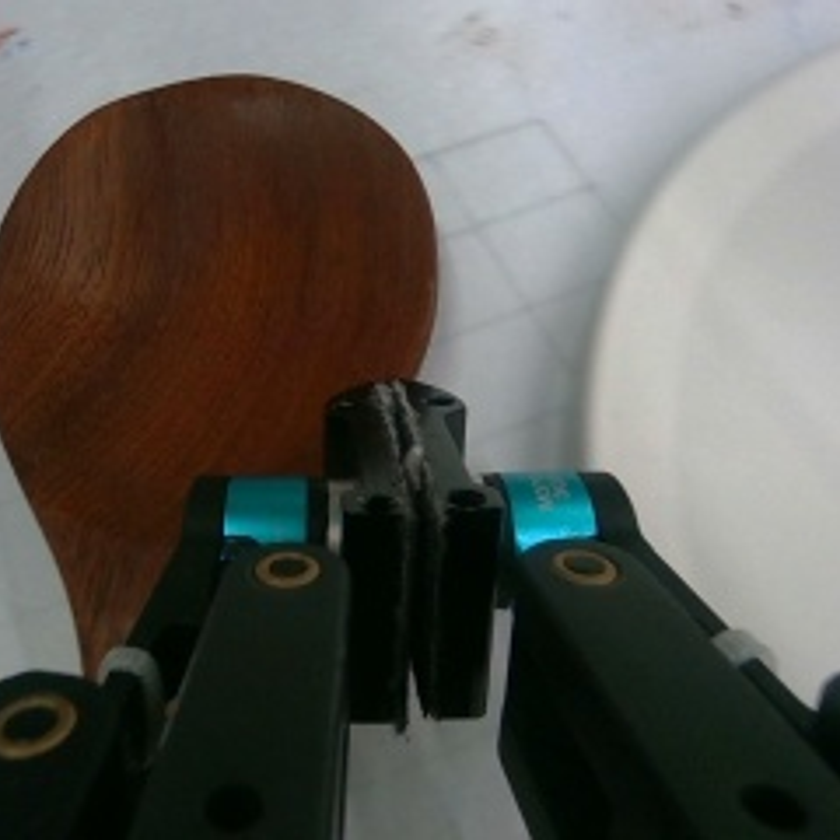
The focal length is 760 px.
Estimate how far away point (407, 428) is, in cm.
8.3
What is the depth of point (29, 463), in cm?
10.7
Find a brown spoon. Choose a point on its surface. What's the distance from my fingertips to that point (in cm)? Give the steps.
Where the fingertips would meet: pixel (369, 462), depth: about 11.2 cm
Brown spoon: pixel (211, 278), depth: about 11.7 cm
Forward = object depth - fingertip depth = 11.7 - 11.2 = 0.5 cm
Right of the fingertips: about -2.4 cm
Down from the fingertips: about -2.8 cm
Distance = sqrt(forward^2 + right^2 + down^2) = sqrt(0.5^2 + (-2.4)^2 + (-2.8)^2) = 3.7 cm
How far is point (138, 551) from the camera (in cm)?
9.7
